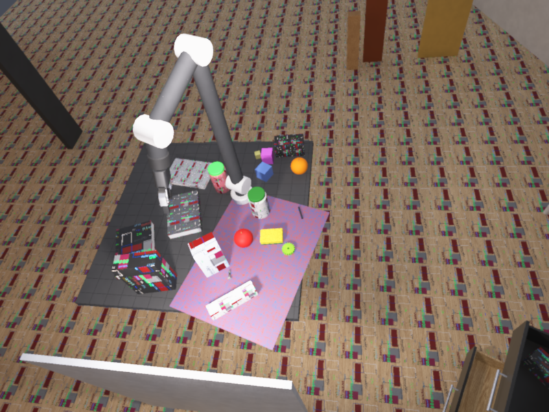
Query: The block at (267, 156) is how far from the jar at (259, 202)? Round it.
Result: Measured point to point, the jar at (259, 202) and the block at (267, 156) are 1 ft apart.
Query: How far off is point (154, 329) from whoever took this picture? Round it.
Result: From where the picture was taken, point (154, 329) is about 8 ft away.
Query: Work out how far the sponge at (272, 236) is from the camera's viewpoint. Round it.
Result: In camera coordinates, the sponge at (272, 236) has a depth of 5 ft.
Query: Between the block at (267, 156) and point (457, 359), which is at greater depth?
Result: Of the pair the block at (267, 156) and point (457, 359), the one farther out is point (457, 359).
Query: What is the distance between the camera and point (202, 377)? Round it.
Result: The range from the camera to point (202, 377) is 4 ft.
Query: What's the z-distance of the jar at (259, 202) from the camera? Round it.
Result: From where the picture was taken, the jar at (259, 202) is about 5 ft away.
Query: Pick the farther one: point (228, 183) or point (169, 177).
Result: Between point (228, 183) and point (169, 177), the greater distance from the camera belongs to point (228, 183).
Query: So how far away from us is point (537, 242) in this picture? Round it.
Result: From the viewpoint of this photo, point (537, 242) is 7 ft away.
